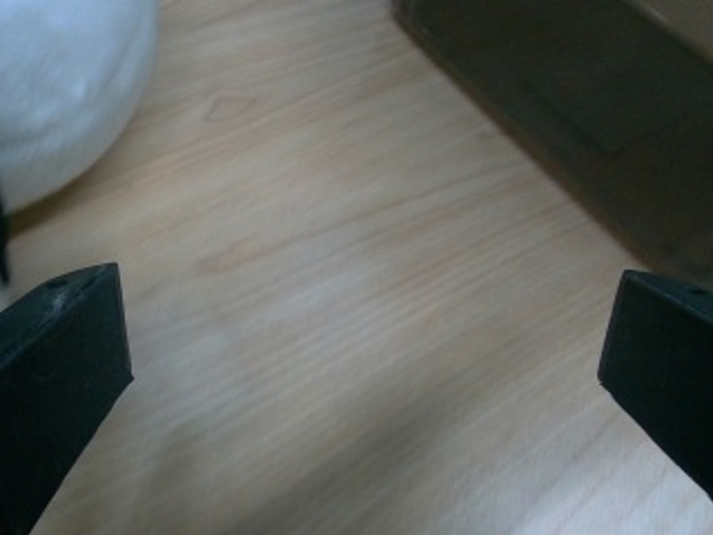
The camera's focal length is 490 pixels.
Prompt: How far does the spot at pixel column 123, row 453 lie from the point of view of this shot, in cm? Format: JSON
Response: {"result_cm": 11.3}

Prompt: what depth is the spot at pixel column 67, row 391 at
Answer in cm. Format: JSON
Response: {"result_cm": 6.9}

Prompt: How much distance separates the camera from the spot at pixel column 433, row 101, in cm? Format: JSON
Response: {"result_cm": 19.4}

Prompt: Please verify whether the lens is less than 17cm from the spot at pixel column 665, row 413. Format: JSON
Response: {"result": true}

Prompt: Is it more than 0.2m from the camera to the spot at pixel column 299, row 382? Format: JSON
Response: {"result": false}

